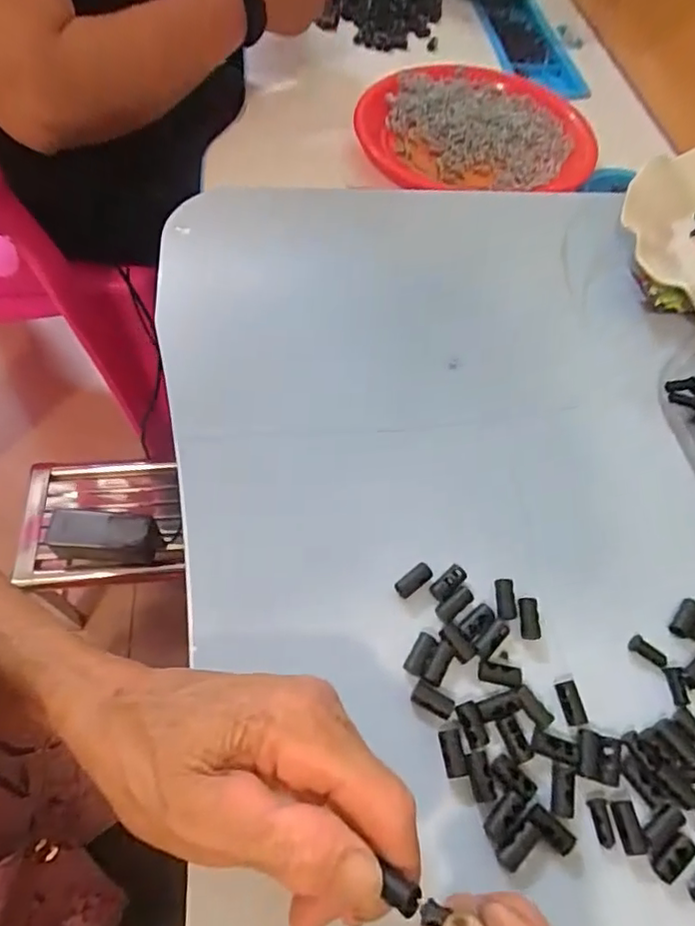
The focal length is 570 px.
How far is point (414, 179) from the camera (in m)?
0.546
